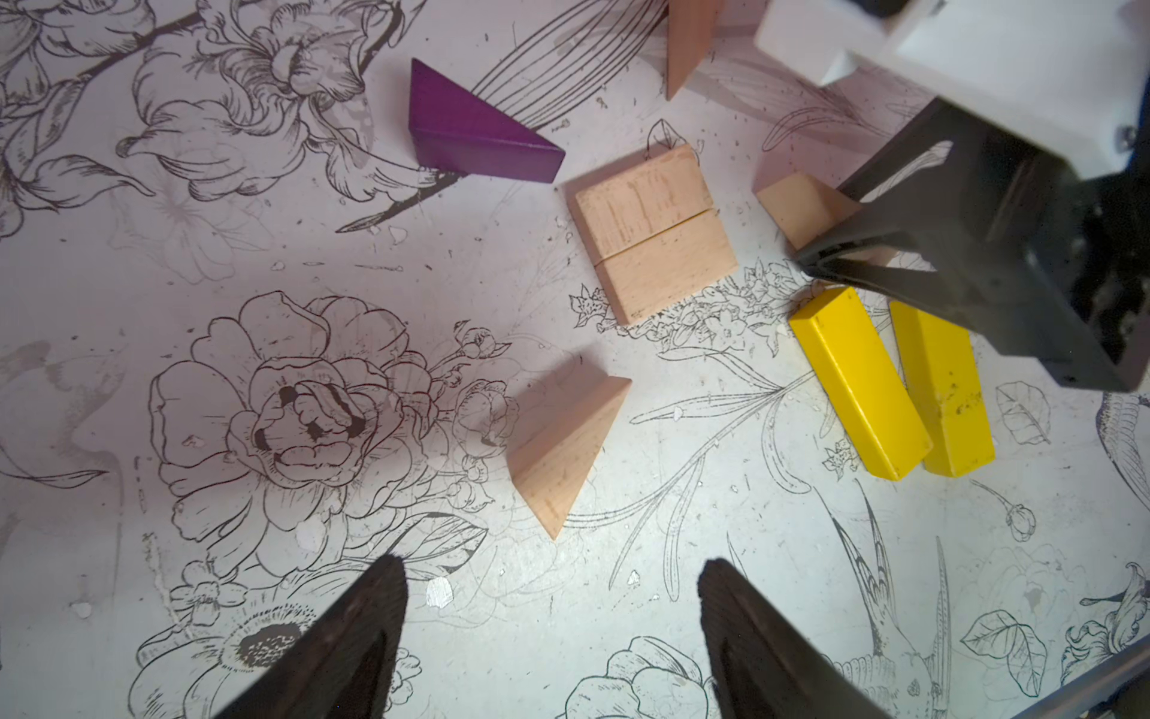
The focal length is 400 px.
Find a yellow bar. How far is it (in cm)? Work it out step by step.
Position in the image: (836, 333)
Edge pixels: (817, 297), (909, 471)
Size in the image = √((909 − 817)² + (471 − 297)²) = 197 px
Real size ≈ 9.5 cm
Depth = focal length × real size / size in the image = 400 × 9.5 / 197 = 19.3 cm
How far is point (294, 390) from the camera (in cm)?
16.3
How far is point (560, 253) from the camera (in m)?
0.18
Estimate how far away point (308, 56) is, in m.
0.17
